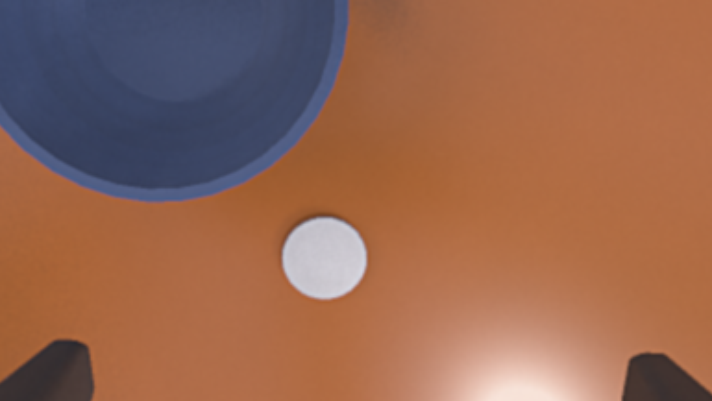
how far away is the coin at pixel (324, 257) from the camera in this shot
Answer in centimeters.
I'd say 21.0 cm.
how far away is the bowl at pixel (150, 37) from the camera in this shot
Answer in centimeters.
I'd say 19.6 cm.
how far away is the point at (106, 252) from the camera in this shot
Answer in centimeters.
I'd say 21.0 cm.
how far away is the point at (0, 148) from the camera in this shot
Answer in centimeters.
I'd say 20.4 cm.
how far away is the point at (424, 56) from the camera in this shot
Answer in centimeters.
I'd say 20.3 cm.
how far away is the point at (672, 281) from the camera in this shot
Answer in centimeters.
I'd say 21.7 cm.
